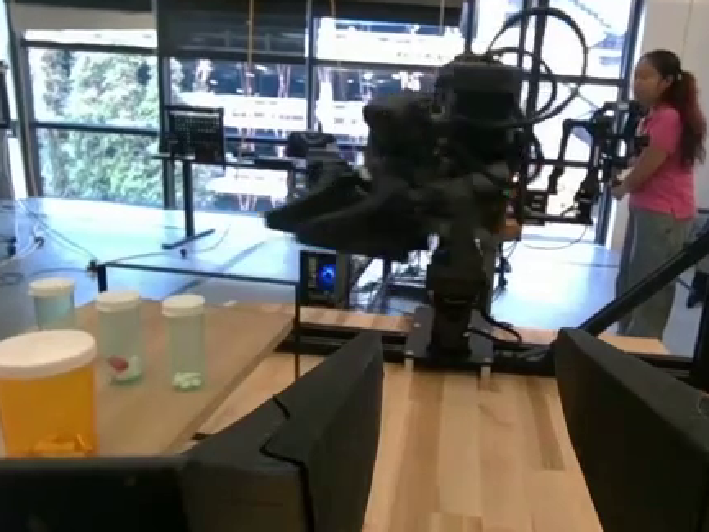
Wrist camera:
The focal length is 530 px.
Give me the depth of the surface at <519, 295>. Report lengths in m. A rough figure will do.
3.3
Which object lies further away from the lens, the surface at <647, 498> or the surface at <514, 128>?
surface at <514, 128>
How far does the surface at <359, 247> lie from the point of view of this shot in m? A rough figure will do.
0.4
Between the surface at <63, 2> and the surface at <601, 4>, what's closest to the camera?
surface at <601, 4>
